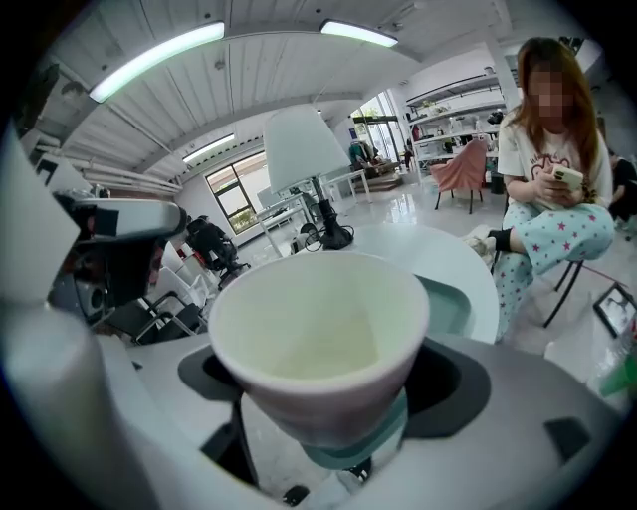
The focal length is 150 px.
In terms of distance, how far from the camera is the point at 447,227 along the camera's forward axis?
52.82 inches

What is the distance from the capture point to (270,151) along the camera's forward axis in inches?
11.84

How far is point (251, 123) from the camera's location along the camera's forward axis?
101.84 inches

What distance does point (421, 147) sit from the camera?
2.179 meters

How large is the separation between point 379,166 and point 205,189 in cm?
526.4

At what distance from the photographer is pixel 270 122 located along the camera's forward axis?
259mm

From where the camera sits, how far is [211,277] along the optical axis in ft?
8.540

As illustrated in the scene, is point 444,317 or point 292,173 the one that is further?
point 292,173

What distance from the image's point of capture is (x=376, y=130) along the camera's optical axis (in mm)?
4194

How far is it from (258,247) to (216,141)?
2.460 m

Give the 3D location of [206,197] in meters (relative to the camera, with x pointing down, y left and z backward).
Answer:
(-1.633, 3.300, -3.554)

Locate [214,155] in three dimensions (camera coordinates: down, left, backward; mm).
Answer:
(-2741, 2971, -3213)

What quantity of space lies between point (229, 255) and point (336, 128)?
4993 millimetres

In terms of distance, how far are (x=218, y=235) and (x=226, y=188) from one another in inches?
100.92

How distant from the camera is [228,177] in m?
3.737

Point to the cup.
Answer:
(319,328)

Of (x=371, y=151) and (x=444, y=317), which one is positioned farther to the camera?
(x=371, y=151)

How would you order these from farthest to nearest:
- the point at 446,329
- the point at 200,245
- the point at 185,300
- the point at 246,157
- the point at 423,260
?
1. the point at 246,157
2. the point at 200,245
3. the point at 185,300
4. the point at 423,260
5. the point at 446,329
